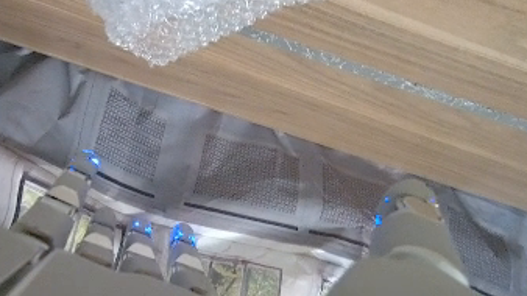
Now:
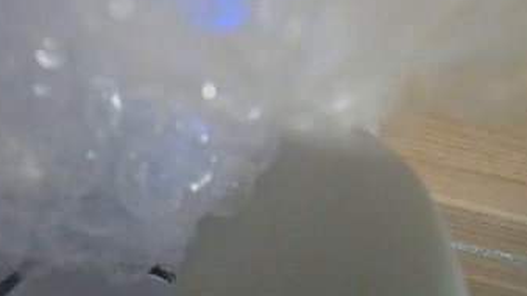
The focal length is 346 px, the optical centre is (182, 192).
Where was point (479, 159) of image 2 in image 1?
out of view
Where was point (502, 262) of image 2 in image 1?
[465, 114]
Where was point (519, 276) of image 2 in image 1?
[477, 133]
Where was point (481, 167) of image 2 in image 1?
out of view
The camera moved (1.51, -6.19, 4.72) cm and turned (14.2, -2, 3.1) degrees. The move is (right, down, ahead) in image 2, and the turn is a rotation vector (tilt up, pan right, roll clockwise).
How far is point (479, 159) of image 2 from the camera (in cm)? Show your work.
Same point in image 1: out of view, so can't triangulate
Estimated depth ≈ 18.3 cm
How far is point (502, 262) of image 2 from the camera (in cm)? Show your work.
Same point in image 1: (465, 114)
Lens distortion: small, but non-square pixels can throw off triangulation
Estimated depth ≈ 32.4 cm
